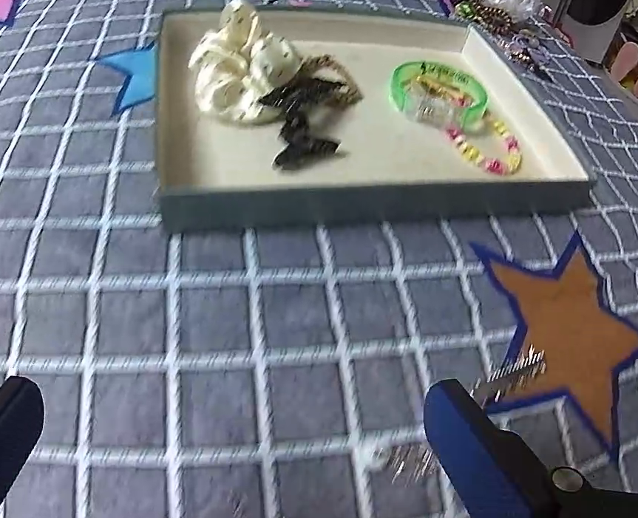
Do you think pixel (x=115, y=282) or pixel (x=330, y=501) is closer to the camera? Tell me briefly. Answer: Of pixel (x=115, y=282) and pixel (x=330, y=501), the camera is closer to pixel (x=330, y=501).
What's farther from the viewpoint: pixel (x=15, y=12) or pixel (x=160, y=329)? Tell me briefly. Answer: Comparing pixel (x=15, y=12) with pixel (x=160, y=329), the object at greater depth is pixel (x=15, y=12).
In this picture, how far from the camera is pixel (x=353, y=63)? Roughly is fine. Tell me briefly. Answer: The distance between the lens and pixel (x=353, y=63) is 35 cm.
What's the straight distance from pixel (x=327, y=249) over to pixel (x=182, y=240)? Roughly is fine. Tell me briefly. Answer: As the crow flies, pixel (x=327, y=249) to pixel (x=182, y=240) is 8 cm.
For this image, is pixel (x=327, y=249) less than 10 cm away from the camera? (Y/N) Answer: N
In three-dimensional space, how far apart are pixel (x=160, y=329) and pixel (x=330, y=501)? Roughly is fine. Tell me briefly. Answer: Measured in 3D, the distance from pixel (x=160, y=329) to pixel (x=330, y=501) is 11 cm.
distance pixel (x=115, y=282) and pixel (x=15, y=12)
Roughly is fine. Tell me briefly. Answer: The vector from pixel (x=115, y=282) to pixel (x=15, y=12) has a length of 39 cm.
